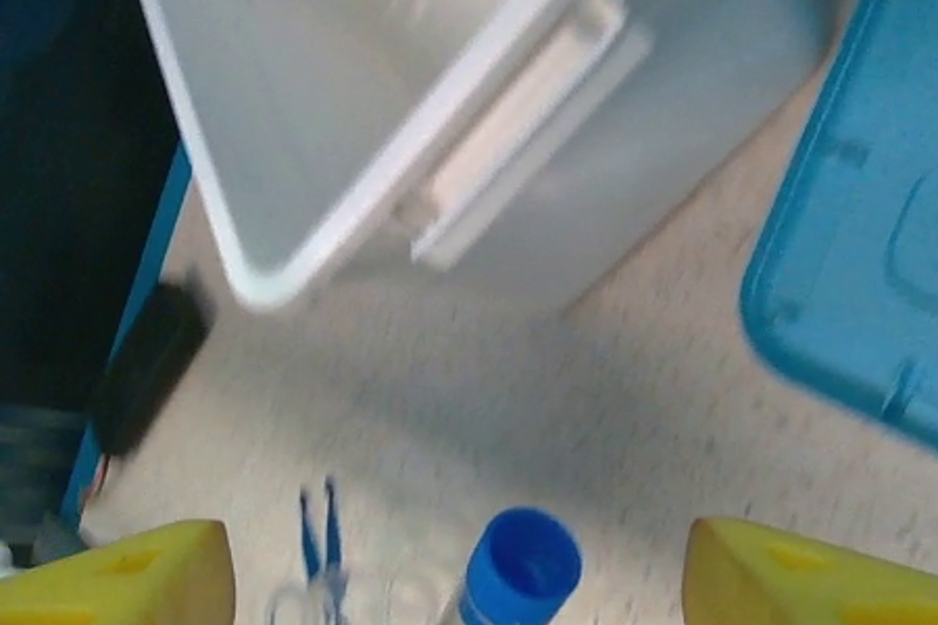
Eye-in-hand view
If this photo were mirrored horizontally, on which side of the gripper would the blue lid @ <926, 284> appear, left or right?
Left
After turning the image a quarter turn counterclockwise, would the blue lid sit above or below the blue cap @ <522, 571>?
Above
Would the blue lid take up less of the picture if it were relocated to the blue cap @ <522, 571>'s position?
No
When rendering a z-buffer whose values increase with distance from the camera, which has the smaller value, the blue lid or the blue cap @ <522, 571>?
The blue cap
